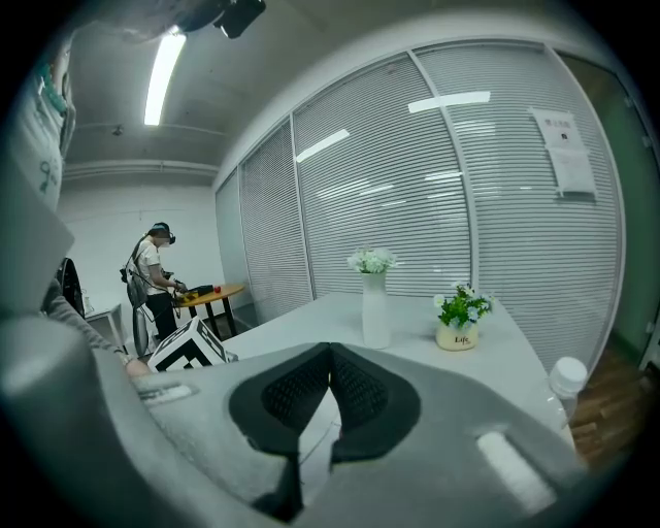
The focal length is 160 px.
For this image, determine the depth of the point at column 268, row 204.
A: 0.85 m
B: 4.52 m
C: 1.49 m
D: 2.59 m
C
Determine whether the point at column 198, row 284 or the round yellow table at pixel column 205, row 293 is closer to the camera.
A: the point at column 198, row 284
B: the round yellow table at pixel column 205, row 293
B
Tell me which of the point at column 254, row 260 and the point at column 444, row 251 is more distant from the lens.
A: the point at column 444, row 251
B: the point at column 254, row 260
B
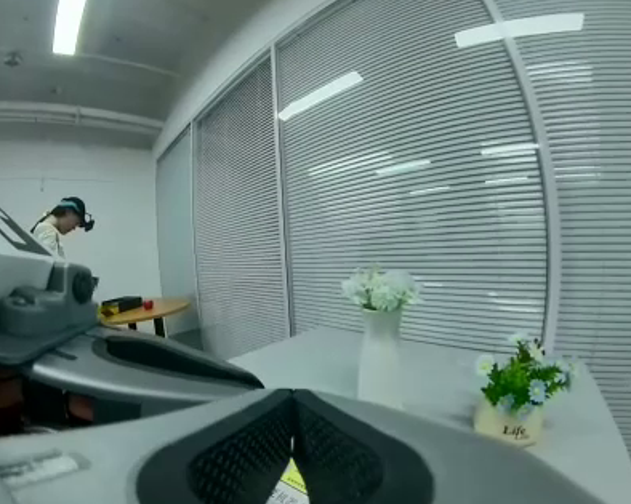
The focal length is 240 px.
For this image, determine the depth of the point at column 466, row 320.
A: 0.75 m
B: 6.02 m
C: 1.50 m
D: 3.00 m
A
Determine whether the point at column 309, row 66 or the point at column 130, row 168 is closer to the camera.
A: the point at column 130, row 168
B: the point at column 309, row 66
B
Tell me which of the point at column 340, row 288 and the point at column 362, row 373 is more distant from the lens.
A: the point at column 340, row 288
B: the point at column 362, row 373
A
